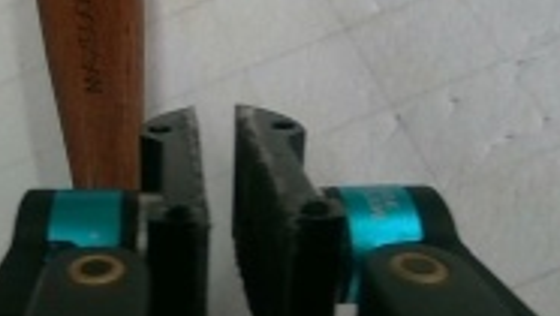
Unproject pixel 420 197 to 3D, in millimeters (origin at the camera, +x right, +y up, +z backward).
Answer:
(15, -4, -79)

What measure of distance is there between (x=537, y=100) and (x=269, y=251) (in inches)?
3.05

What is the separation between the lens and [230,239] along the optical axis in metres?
0.12

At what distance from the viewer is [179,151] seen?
85 millimetres

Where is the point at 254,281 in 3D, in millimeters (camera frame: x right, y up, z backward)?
(-4, -16, -88)

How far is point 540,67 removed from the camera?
138mm

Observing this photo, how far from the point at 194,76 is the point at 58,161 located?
1.33 inches

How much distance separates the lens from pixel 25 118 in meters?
0.14

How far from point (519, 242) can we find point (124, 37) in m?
0.08

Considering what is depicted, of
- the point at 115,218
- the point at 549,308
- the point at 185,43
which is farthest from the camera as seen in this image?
the point at 185,43

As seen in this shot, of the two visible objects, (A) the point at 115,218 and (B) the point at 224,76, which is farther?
(B) the point at 224,76

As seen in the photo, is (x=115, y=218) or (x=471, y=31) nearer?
(x=115, y=218)

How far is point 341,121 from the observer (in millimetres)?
134

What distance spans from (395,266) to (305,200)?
0.01 metres

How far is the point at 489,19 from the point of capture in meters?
0.14

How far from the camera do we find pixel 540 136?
13.3cm

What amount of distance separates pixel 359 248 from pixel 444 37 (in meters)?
0.08

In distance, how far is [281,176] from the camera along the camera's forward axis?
0.261 ft

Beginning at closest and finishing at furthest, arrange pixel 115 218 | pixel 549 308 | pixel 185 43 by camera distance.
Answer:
pixel 115 218 → pixel 549 308 → pixel 185 43

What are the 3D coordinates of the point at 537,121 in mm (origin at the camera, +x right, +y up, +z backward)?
(47, 7, -134)

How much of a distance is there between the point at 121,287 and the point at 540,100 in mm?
100

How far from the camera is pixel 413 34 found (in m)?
0.14

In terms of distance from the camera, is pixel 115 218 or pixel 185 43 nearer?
pixel 115 218
